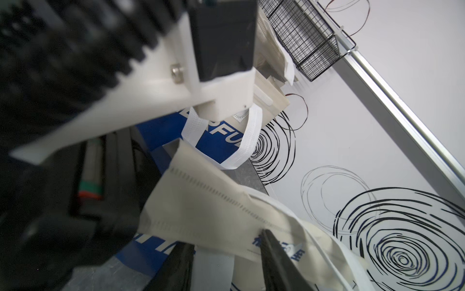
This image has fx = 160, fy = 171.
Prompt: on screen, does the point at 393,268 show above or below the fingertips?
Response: The point at 393,268 appears below the fingertips in the photo.

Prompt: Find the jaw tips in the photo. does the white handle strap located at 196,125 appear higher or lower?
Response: The white handle strap located at 196,125 is higher in the photo.

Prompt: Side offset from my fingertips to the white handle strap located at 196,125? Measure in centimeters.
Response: That's 3.8 centimeters to the left.

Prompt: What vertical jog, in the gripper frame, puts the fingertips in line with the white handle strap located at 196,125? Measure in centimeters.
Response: It's 2.3 centimeters up.

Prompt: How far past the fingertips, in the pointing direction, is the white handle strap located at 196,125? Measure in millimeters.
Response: Close to 113 millimeters.

